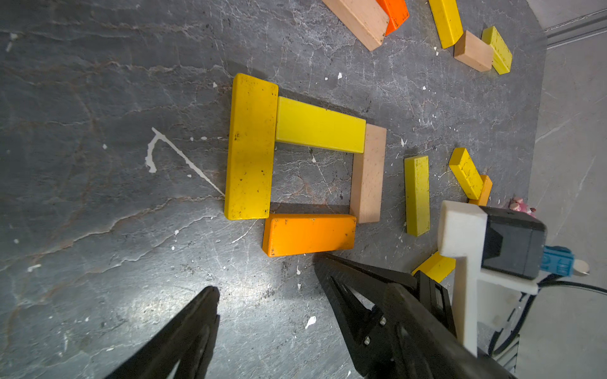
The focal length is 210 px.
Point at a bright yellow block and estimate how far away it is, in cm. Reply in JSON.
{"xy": [416, 163], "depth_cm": 24.3}
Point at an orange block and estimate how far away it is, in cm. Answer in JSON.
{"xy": [296, 234], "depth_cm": 16.6}
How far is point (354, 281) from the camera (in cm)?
15.6
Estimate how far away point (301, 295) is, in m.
0.189
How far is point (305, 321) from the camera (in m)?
0.193
